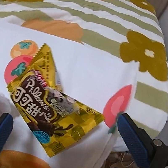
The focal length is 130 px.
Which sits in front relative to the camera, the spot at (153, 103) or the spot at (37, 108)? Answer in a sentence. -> In the comparison between the spot at (153, 103) and the spot at (37, 108), the closer to the camera is the spot at (37, 108).
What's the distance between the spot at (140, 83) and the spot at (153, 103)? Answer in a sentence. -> The segment joining the spot at (140, 83) and the spot at (153, 103) has a length of 8.3 cm.
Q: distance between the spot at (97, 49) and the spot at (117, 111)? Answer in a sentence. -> Measured point to point, the spot at (97, 49) and the spot at (117, 111) are 32.1 cm apart.
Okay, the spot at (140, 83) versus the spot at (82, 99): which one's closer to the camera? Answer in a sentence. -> The nearer to the camera, of the spot at (140, 83) and the spot at (82, 99), is the spot at (82, 99).
